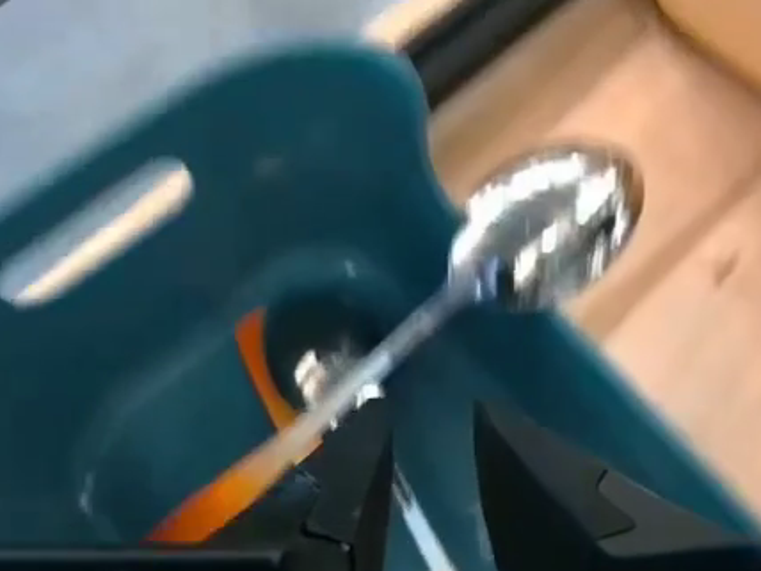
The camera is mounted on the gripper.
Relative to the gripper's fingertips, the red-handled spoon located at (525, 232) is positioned 2 centimetres right, 3 centimetres up and 4 centimetres forward.
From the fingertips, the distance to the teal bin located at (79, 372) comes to 10 centimetres.
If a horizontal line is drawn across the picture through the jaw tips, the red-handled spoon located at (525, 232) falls above it.
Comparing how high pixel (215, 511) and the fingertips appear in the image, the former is lower.
